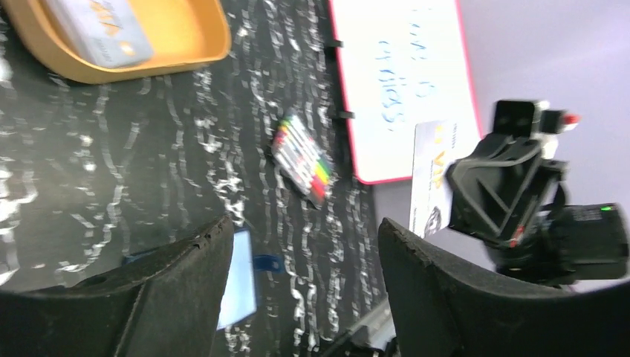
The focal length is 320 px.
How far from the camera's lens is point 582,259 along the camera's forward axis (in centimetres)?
30.2

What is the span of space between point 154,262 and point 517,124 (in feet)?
1.163

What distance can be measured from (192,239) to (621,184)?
31.33 inches

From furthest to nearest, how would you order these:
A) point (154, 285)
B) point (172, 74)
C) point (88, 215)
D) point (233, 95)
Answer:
point (233, 95) → point (172, 74) → point (88, 215) → point (154, 285)

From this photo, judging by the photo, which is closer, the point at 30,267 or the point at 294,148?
the point at 30,267

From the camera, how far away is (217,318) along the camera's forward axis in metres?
0.124

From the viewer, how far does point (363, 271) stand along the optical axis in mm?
709

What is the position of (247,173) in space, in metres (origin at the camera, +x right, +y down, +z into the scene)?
(-0.082, -0.011, 0.428)

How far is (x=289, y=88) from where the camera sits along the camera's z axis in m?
0.539

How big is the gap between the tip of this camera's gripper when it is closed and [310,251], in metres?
0.395

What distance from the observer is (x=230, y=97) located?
41.8 centimetres

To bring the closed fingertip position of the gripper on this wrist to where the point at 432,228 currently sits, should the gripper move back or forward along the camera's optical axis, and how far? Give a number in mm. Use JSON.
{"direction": "forward", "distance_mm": 87}

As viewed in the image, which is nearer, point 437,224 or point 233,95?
point 437,224

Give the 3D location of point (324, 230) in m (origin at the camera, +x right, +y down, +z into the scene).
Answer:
(0.027, 0.088, 0.583)

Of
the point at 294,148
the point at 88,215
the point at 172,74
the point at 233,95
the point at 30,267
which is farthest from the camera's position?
the point at 294,148

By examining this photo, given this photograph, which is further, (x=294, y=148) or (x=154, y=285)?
(x=294, y=148)

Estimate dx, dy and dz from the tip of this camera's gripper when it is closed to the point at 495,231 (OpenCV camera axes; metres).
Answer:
(0.152, 0.023, 0.108)

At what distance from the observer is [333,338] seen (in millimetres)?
565

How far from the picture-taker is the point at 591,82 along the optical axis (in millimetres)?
619

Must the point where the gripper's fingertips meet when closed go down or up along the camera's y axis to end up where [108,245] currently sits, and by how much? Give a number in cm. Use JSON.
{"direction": "down", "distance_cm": 3.6}

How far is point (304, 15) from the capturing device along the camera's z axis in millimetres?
616

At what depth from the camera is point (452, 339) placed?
0.071m

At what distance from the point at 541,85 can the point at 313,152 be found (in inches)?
20.22

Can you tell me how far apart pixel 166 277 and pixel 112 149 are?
25.0 cm

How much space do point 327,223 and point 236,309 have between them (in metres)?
0.269

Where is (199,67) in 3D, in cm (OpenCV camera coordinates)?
(-13.0, -13.5, 37.8)
